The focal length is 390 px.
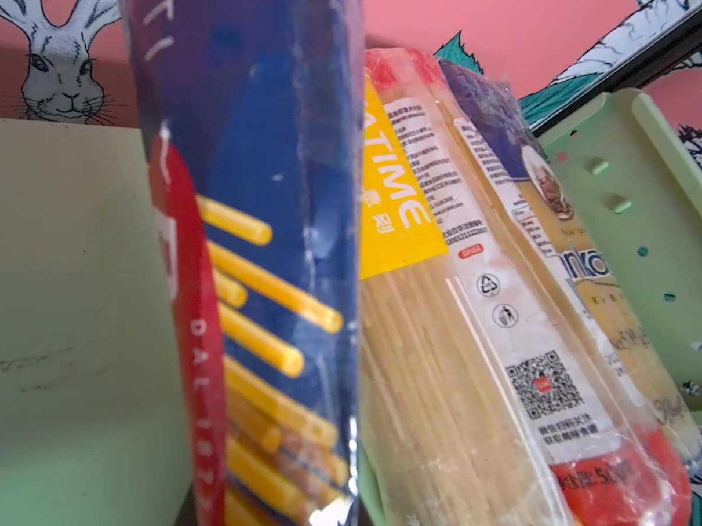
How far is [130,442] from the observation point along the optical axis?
0.129 meters

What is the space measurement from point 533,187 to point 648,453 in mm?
146

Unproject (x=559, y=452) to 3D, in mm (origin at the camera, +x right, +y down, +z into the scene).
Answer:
(87, 76, 197)

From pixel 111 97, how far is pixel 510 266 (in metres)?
0.347

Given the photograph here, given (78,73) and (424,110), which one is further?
(78,73)

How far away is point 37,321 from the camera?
12.3 centimetres

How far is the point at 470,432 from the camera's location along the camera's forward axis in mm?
164

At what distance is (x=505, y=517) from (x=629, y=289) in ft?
0.701

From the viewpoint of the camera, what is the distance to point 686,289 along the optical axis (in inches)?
11.40

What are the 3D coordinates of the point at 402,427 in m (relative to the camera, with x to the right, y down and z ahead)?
(0.017, 0.059, 0.161)

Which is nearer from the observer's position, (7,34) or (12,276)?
(12,276)

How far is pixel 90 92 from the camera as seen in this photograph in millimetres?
307

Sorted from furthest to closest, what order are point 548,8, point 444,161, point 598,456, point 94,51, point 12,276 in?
1. point 548,8
2. point 94,51
3. point 444,161
4. point 598,456
5. point 12,276

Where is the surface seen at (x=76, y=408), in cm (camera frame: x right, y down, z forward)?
(-9.5, 4.8, 12.2)

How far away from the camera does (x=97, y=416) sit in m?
0.125

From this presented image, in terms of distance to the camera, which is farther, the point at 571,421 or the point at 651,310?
the point at 651,310

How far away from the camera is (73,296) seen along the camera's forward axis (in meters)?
0.132

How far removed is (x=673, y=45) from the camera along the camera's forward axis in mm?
541

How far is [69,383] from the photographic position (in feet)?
0.404

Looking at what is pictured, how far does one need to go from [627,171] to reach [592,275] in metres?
0.082

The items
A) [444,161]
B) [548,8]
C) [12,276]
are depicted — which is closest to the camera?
[12,276]

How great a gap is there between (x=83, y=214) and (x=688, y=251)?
343 millimetres

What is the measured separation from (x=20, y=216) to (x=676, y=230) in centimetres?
36.1
